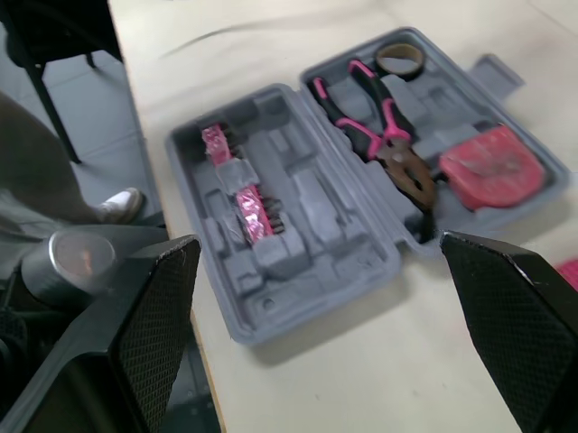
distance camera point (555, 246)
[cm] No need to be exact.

22

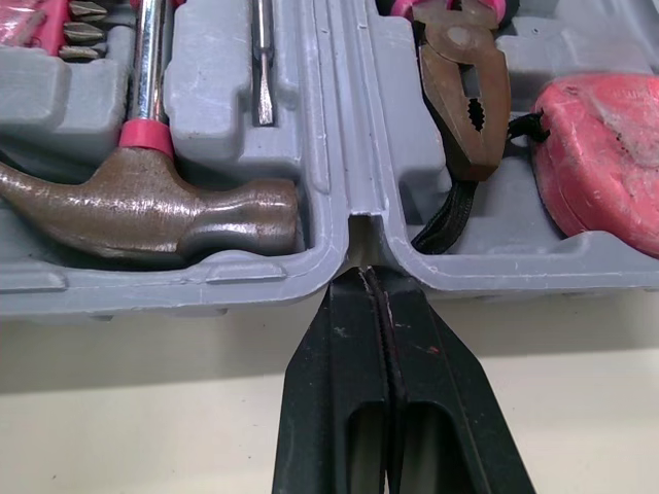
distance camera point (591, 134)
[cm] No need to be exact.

10

